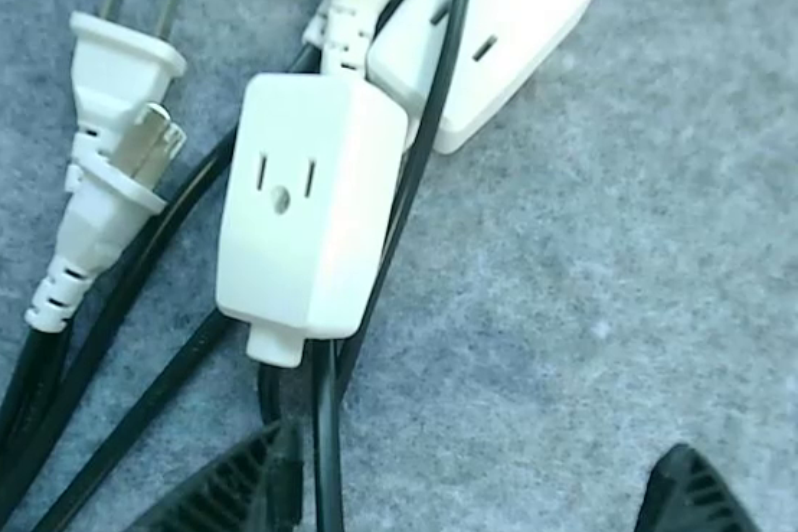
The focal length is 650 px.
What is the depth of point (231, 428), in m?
0.146
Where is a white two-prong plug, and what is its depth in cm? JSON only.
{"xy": [124, 68], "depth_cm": 14.1}
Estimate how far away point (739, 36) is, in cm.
15.9
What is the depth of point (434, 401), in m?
0.147
